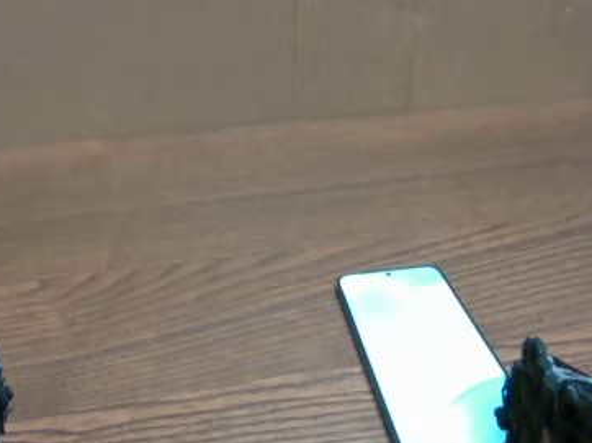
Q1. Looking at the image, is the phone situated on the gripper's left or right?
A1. right

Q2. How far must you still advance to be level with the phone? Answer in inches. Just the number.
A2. 6.2

